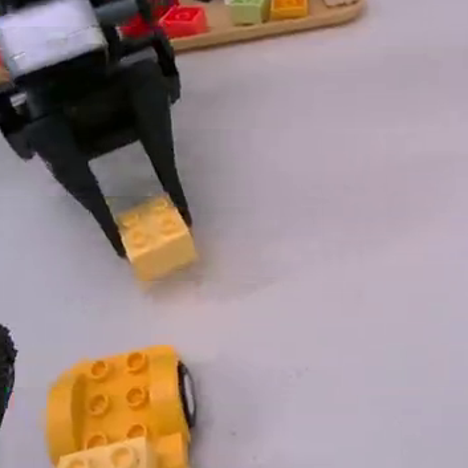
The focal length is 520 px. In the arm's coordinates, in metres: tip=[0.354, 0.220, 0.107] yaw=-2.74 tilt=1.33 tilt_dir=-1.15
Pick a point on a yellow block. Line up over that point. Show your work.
Yellow block: pixel (154, 230)
Going straight down, the gripper lands: below the picture
Error right in the picture ≈ -0.065 m
Error up in the picture ≈ 0.131 m
Picture right, in the arm's axes = (cos(yaw), sin(yaw)) = (cos(-2.74), sin(-2.74)) = (-0.920, -0.391)
Picture up, in the arm's axes = (-sin(yaw), cos(yaw)) = (0.391, -0.920)
Move = error right × picture right + error up × picture up = -0.065 × (-0.920, -0.391) + 0.131 × (0.391, -0.920) = (0.111, -0.095) m
Goal = tip + move = (0.354, 0.220) + (0.111, -0.095) = (0.465, 0.125) m
Distance to move = √(0.111² + (-0.095)²) = 0.146 m
Lined up already (within 0.02 m)? 0.146 ≥ 0.02, so no
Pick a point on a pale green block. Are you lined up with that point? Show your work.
Pale green block: pixel (251, 1)
Going straight down, the gripper lands: below the picture
Error right in the picture ≈ -0.020 m
Error up in the picture ≈ 0.419 m
Picture right, in the arm's axes = (cos(yaw), sin(yaw)) = (cos(-2.74), sin(-2.74)) = (-0.920, -0.391)
Picture up, in the arm's axes = (-sin(yaw), cos(yaw)) = (0.391, -0.920)
Move = error right × picture right + error up × picture up = -0.020 × (-0.920, -0.391) + 0.419 × (0.391, -0.920) = (0.182, -0.378) m
Goal = tip + move = (0.354, 0.220) + (0.182, -0.378) = (0.536, -0.158) m
Distance to move = √(0.182² + (-0.378)²) = 0.420 m
Lined up (within 0.02 m)? 0.420 ≥ 0.02, so no
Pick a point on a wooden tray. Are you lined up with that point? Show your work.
Wooden tray: pixel (222, 33)
Going straight down, the gripper lands: below the picture
Error right in the picture ≈ -0.047 m
Error up in the picture ≈ 0.386 m
Picture right, in the arm's axes = (cos(yaw), sin(yaw)) = (cos(-2.74), sin(-2.74)) = (-0.920, -0.391)
Picture up, in the arm's axes = (-sin(yaw), cos(yaw)) = (0.391, -0.920)
Move = error right × picture right + error up × picture up = -0.047 × (-0.920, -0.391) + 0.386 × (0.391, -0.920) = (0.194, -0.337) m
Goal = tip + move = (0.354, 0.220) + (0.194, -0.337) = (0.548, -0.117) m
Distance to move = √(0.194² + (-0.337)²) = 0.389 m
Lined up (within 0.02 m)? 0.389 ≥ 0.02, so no
